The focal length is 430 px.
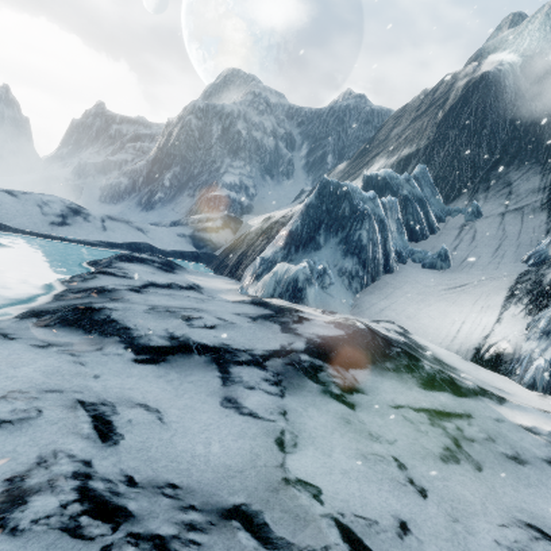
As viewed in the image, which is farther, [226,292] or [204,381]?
[226,292]

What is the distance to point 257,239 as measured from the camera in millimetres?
28347

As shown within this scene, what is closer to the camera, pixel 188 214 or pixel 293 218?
pixel 293 218

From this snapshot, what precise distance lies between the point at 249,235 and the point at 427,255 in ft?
41.0

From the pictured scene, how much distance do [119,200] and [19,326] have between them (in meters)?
58.7

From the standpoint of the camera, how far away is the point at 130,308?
11.8 metres

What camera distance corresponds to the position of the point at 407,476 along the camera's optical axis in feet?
21.7

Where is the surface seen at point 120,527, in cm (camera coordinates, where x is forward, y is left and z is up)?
(387, 138, -225)

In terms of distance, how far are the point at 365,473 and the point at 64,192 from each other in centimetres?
6807

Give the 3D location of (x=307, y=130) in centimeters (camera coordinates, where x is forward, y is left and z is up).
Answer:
(7911, -579, 2672)

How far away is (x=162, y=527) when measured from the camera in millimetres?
4015

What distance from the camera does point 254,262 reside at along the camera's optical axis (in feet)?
80.8

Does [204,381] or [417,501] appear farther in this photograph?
[204,381]

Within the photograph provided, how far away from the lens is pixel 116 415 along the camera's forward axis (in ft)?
21.0

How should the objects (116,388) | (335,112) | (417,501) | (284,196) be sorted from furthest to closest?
(335,112), (284,196), (116,388), (417,501)

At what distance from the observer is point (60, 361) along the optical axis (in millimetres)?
8059

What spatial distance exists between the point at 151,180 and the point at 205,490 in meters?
66.3

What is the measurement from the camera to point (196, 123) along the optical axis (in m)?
68.2

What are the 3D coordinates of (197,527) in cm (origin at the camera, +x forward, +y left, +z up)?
(415, 75, -241)

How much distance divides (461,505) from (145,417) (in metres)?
4.77

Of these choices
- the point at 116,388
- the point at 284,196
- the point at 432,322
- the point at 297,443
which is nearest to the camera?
the point at 297,443

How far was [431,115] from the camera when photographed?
41.2 m

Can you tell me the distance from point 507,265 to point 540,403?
13943mm
